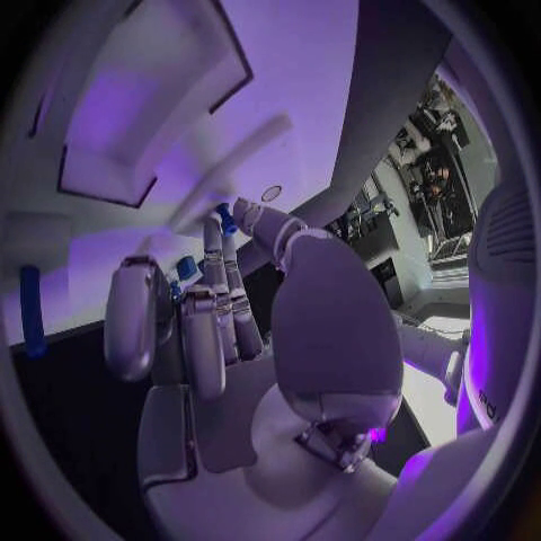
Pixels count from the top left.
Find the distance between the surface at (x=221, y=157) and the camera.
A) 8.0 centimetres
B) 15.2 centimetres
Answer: A)
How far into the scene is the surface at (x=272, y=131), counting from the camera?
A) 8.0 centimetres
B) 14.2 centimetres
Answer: A)
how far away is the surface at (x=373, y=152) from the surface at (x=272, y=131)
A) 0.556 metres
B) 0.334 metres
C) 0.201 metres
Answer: C)
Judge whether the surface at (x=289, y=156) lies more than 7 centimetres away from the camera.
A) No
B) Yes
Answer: B)
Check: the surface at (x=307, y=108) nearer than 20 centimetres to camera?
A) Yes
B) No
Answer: A)
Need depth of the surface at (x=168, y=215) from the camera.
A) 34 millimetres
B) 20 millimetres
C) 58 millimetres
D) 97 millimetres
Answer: D)
